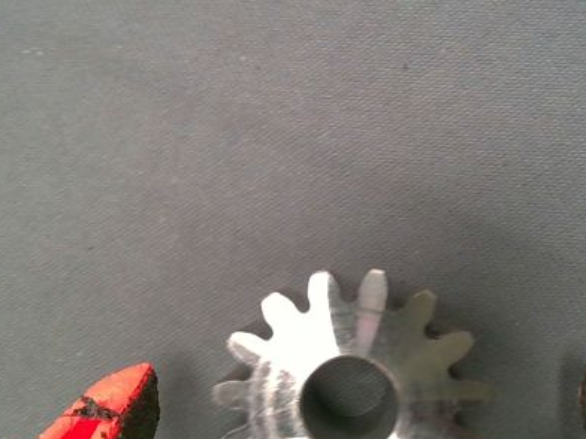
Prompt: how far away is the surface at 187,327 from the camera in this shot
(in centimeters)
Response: 11 centimeters.

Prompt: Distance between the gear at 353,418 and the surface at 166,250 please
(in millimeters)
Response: 48 millimeters.

